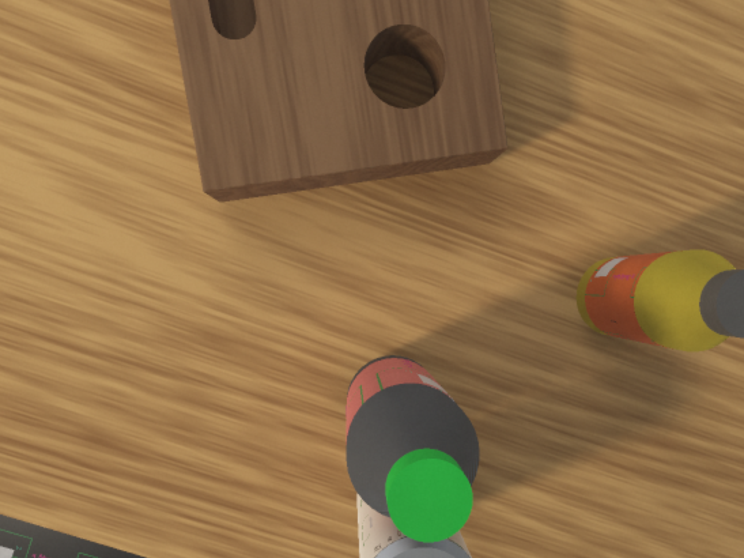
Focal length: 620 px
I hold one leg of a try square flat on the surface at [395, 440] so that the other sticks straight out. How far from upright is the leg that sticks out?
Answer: Around 66°
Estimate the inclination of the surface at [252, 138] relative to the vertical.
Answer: Around 90°
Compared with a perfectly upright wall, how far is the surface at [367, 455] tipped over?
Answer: Around 24°
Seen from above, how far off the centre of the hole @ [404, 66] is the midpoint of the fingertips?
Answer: Around 19 centimetres
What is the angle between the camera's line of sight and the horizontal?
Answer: Around 88°
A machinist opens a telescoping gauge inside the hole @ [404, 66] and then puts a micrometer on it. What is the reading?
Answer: Around 4 centimetres
